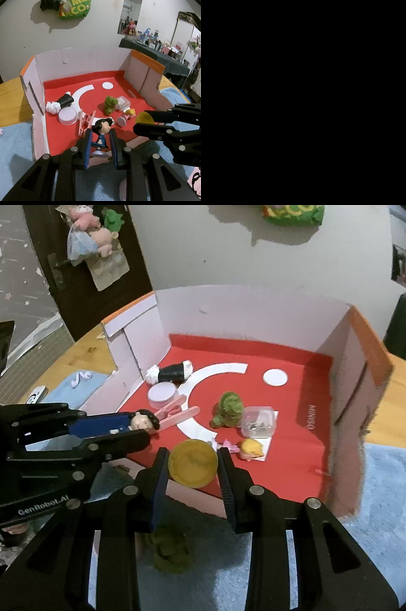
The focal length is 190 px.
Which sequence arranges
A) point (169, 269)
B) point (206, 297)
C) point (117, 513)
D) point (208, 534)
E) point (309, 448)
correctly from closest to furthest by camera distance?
1. point (117, 513)
2. point (208, 534)
3. point (309, 448)
4. point (206, 297)
5. point (169, 269)

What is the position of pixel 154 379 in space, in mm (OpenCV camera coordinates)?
(-63, -37, 246)

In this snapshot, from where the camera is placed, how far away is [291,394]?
0.22 m

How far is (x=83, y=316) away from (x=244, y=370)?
1.18 metres

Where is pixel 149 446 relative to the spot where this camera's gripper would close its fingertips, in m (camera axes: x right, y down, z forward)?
(-0.050, 0.008, 0.069)

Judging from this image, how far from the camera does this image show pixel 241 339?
26.2 centimetres

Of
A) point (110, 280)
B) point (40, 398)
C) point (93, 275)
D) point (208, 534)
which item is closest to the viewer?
point (208, 534)

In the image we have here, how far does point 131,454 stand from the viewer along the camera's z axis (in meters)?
0.19

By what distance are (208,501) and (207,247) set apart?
1.38 metres

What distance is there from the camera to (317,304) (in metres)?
0.17

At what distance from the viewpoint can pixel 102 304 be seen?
1.04 metres

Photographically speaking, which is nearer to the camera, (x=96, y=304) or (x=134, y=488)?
(x=134, y=488)

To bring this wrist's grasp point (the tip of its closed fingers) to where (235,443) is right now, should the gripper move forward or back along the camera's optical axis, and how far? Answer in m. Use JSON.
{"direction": "forward", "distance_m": 0.060}

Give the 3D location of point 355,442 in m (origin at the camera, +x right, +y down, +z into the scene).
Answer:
(0.129, 0.029, 0.124)

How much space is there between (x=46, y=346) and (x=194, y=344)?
985mm

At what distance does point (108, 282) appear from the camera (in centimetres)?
100.0

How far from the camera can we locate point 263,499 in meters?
0.07

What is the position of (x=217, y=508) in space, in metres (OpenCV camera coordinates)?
(0.013, 0.084, 0.145)

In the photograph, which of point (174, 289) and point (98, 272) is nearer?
point (174, 289)

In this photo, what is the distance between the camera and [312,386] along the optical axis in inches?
8.65

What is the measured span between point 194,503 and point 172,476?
57mm

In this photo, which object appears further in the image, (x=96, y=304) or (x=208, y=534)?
(x=96, y=304)

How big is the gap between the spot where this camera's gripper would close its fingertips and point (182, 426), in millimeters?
86

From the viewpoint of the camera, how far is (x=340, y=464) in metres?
0.14

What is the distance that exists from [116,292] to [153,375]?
1281mm

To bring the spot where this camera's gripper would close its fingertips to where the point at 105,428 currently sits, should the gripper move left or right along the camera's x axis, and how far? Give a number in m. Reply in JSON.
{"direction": "left", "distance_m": 0.076}

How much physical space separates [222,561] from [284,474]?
0.311ft
